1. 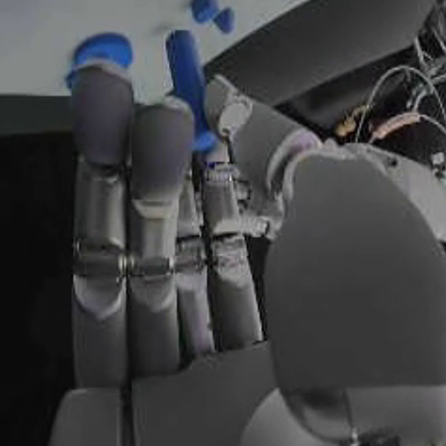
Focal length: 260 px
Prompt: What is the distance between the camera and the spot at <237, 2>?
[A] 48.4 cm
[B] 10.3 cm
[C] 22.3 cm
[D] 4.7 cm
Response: [C] 22.3 cm

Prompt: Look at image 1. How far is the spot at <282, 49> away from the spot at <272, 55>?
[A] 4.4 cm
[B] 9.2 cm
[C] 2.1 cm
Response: [C] 2.1 cm

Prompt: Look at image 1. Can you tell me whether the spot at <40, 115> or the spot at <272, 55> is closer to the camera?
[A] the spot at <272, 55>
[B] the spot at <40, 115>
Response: [B] the spot at <40, 115>

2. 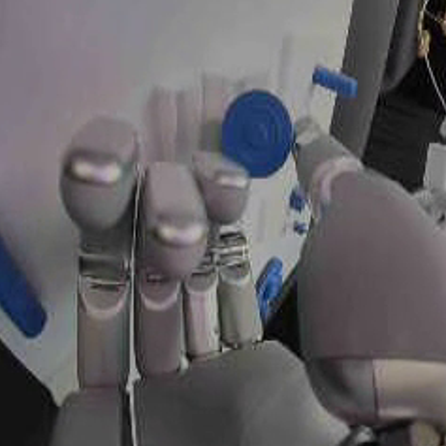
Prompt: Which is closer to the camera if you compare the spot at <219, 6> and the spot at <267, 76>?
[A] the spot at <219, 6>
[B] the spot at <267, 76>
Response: [A] the spot at <219, 6>

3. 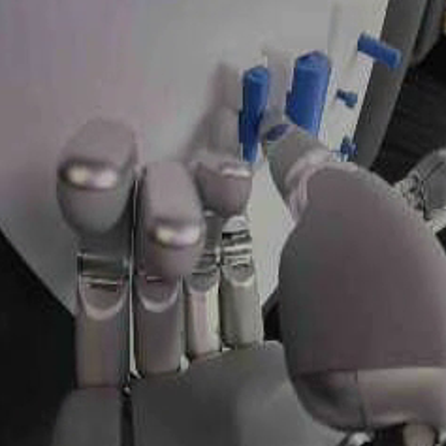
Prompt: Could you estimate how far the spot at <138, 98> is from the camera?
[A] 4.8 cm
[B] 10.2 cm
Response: [B] 10.2 cm

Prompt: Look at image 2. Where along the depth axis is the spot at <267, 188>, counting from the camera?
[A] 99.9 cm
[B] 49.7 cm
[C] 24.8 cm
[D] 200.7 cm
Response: [C] 24.8 cm

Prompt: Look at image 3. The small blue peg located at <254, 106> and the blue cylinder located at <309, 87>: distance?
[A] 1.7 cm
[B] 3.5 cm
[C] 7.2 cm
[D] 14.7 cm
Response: [B] 3.5 cm

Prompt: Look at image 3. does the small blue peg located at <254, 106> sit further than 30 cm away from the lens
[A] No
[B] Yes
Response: [A] No

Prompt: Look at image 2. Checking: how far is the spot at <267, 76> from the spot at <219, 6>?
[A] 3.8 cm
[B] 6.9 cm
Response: [B] 6.9 cm

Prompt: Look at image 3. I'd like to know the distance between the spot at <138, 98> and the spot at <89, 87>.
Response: 2.2 cm

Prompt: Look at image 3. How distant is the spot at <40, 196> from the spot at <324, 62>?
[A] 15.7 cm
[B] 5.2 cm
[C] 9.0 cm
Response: [A] 15.7 cm

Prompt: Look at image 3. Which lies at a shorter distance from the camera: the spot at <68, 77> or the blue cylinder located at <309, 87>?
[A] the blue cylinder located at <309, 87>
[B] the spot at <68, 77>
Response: [B] the spot at <68, 77>

